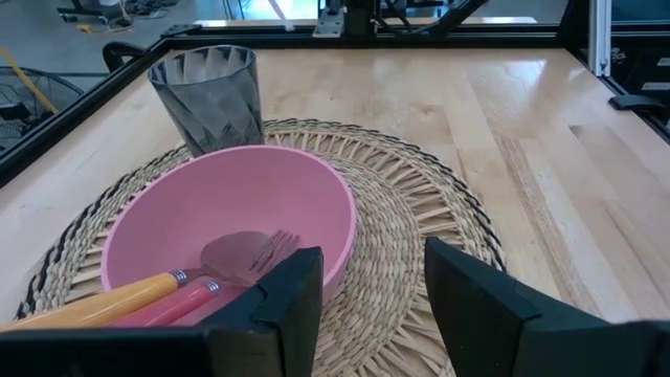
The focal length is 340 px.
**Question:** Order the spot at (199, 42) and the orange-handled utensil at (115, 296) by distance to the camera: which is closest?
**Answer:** The orange-handled utensil at (115, 296).

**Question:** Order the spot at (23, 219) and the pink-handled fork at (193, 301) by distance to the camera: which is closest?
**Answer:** The pink-handled fork at (193, 301).

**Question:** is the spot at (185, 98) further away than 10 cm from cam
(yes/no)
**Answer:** Yes.

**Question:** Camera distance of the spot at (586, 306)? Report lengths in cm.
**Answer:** Approx. 23.3 cm.

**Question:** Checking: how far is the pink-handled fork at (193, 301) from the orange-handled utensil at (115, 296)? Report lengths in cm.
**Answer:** Approx. 3.5 cm.

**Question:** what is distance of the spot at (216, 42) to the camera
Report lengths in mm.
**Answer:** Approx. 619 mm.

